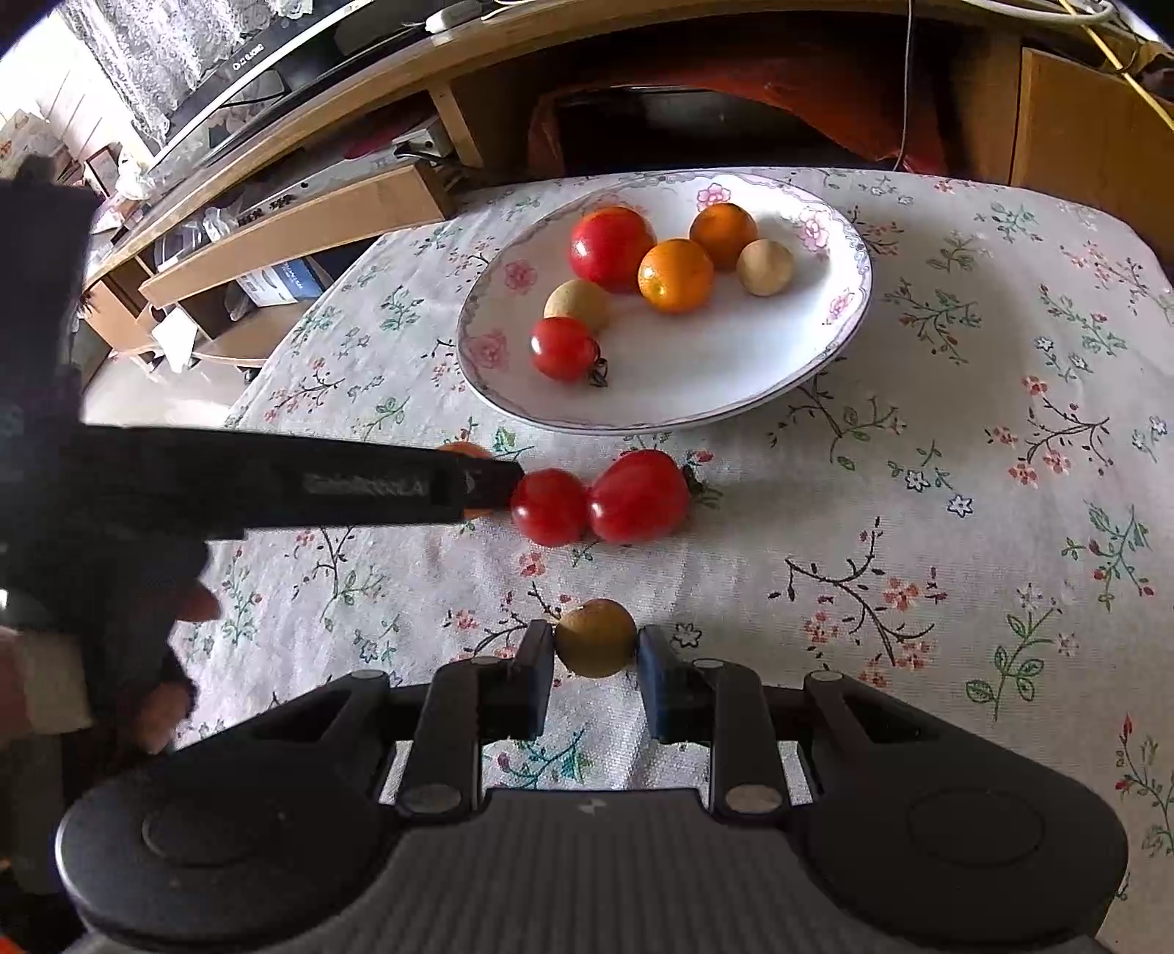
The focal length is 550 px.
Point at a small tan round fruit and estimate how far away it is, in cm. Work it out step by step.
Location: (596, 634)
Endpoints: (579, 608), (614, 672)
Size in pixels = √((614 - 579)² + (672 - 608)²) = 73 px
True size ≈ 1.9 cm
Depth = focal length · true size / size in pixels = 550 · 1.9 / 73 = 14.3 cm
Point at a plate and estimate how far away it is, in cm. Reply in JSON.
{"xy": [723, 359], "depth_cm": 21.6}
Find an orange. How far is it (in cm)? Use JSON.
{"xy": [679, 269], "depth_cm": 21.6}
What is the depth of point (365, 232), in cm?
41.2
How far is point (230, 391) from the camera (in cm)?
109.1
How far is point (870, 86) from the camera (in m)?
0.324
